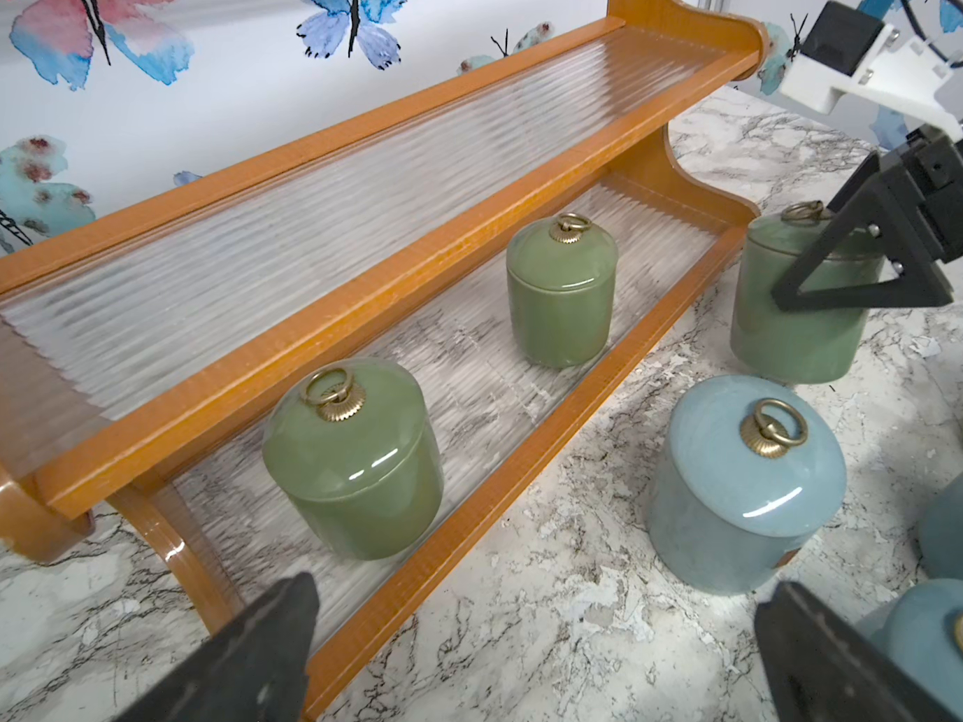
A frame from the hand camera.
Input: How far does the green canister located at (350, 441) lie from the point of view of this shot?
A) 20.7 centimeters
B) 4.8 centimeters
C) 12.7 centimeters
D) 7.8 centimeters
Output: A)
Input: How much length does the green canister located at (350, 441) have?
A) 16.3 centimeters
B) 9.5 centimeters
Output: B)
